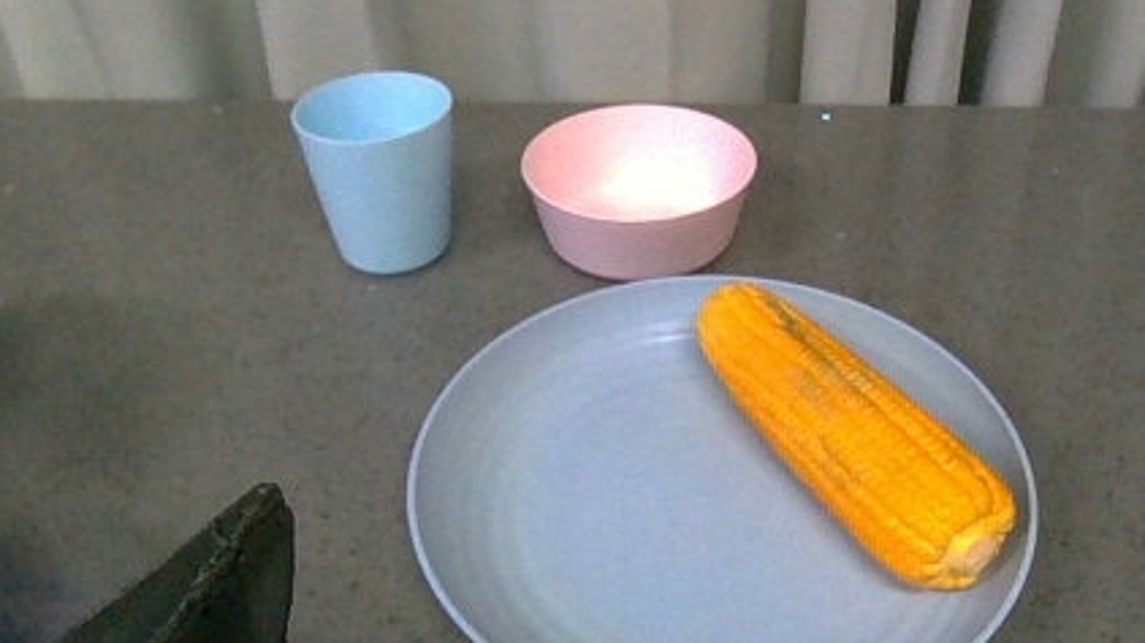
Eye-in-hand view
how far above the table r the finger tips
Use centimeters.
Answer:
23
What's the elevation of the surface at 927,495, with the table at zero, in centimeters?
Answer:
5
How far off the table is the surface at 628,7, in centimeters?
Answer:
7
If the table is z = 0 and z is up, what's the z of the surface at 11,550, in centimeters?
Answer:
0
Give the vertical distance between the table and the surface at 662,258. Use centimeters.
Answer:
2
